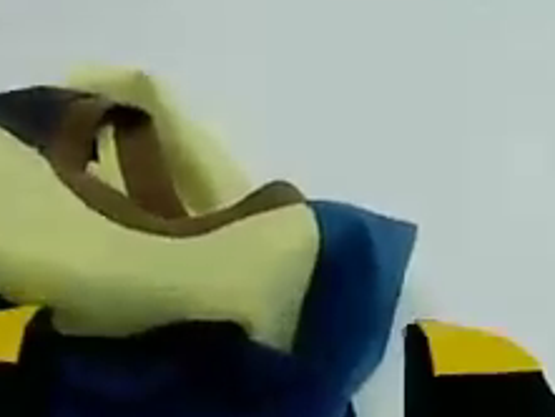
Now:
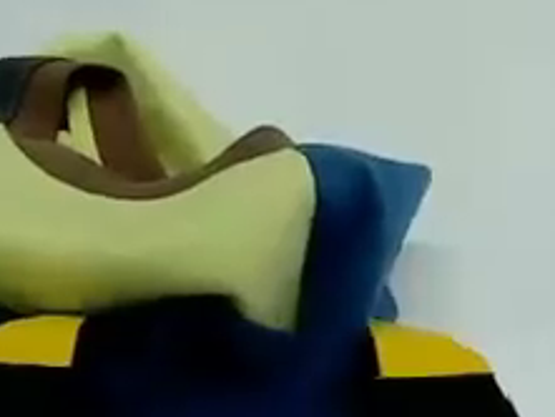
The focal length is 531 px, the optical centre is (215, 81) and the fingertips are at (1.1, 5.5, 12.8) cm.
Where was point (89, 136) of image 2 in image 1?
[116, 169]
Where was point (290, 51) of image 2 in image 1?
[295, 99]
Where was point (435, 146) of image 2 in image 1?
[426, 200]
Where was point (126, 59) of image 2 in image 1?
[151, 100]
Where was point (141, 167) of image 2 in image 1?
[164, 203]
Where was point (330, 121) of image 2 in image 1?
[330, 169]
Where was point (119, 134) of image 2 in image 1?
[143, 169]
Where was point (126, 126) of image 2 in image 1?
[150, 163]
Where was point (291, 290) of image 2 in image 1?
[292, 323]
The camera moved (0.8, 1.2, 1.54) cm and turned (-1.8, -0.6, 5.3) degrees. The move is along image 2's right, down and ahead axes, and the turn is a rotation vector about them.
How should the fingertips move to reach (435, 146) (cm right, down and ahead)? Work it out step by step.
In image 1: (426, 200)
Lens distortion: too large to triangulate
Depth ~ 18.3 cm
Right of the camera ~ 8.1 cm
Down from the camera ~ 2.4 cm
From the fingertips = (right, down, depth) - fingertips = (8.1, 2.4, 18.3) - (1.1, 5.5, 12.8) = (7.0, -3.1, 5.5) cm
Between the fingers? no
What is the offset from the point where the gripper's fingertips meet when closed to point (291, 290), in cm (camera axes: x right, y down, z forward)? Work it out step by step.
In image 1: (292, 323)
Lens distortion: too large to triangulate
Depth ~ 9.9 cm
Right of the camera ~ 1.5 cm
Down from the camera ~ 4.1 cm
From the fingertips = (right, down, depth) - fingertips = (1.5, 4.1, 9.9) - (1.1, 5.5, 12.8) = (0.4, -1.4, -2.9) cm
Between the fingers? maybe
